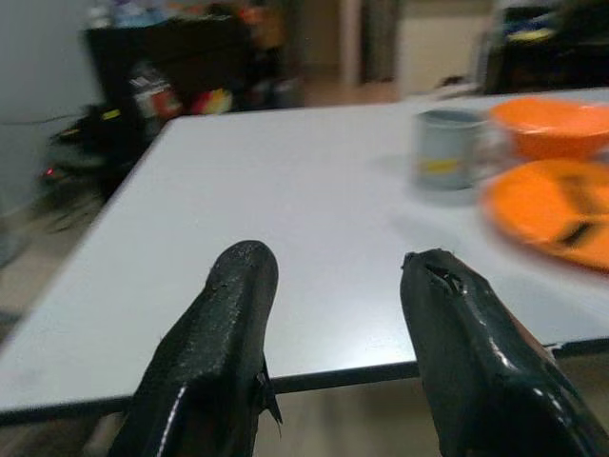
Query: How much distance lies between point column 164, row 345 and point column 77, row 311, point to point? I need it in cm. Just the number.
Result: 30.8
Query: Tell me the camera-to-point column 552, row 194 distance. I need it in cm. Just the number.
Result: 40.9
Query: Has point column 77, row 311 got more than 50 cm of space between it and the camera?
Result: No.
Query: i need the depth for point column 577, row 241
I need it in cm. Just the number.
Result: 34.3
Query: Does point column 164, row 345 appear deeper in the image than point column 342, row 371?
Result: No.
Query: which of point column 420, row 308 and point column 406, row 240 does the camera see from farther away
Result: point column 406, row 240
